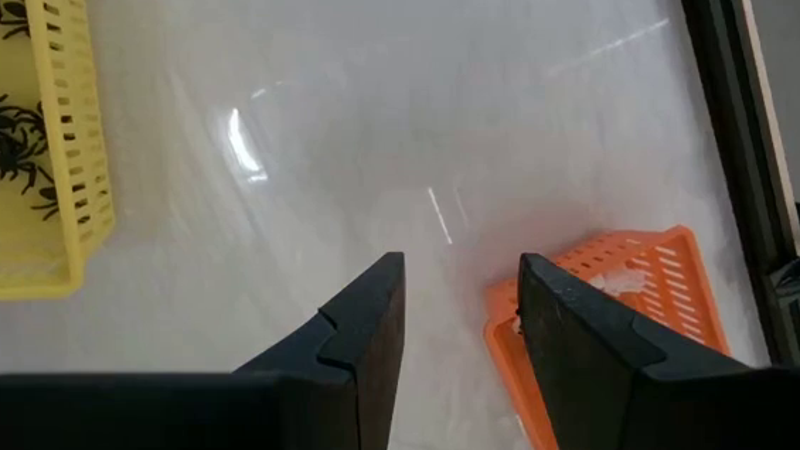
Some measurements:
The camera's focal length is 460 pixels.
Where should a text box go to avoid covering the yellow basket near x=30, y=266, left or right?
right

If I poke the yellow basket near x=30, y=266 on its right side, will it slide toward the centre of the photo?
no

